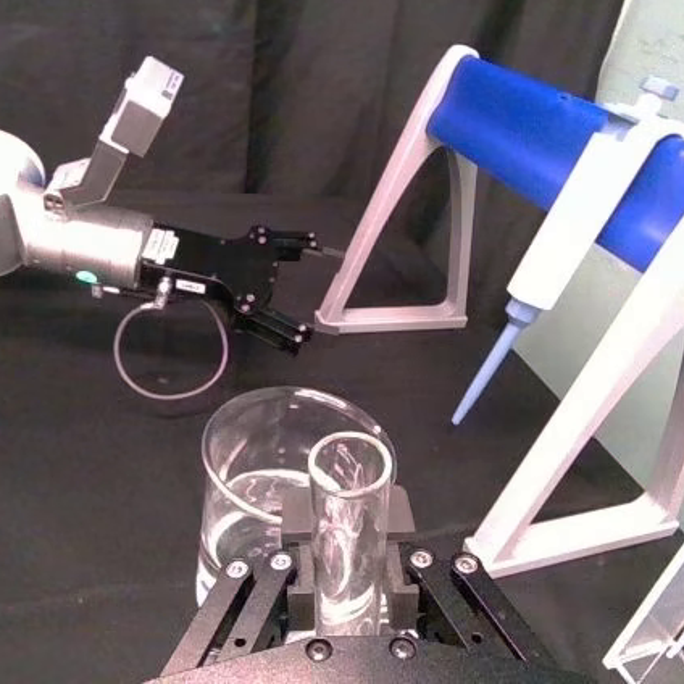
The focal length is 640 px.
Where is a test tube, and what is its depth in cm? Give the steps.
Position in the image: (350, 462)
Endpoints: (313, 533), (386, 533)
Span in pixels = 386 − 313 = 73 px
Real span ≈ 1.6 cm
Depth = focal length × real span ÷ span in pixels = 640 × 1.6 ÷ 73 = 14.0 cm
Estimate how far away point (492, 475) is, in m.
0.501
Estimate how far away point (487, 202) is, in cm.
100.3
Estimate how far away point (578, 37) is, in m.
0.881
